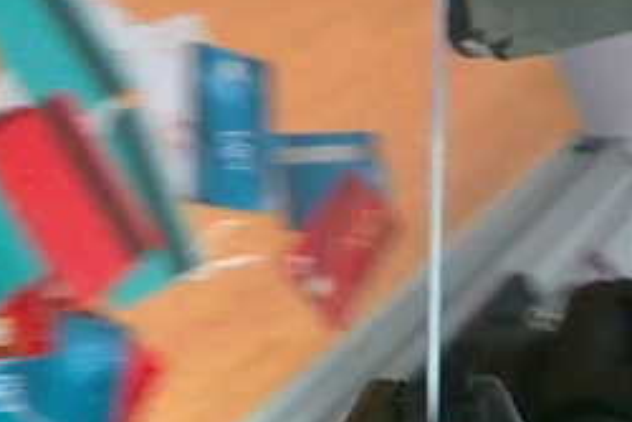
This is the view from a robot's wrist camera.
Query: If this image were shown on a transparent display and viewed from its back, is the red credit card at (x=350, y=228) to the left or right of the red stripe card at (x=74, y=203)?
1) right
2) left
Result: 2) left
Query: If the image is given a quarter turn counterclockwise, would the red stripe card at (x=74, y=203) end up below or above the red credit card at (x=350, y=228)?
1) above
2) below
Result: 2) below
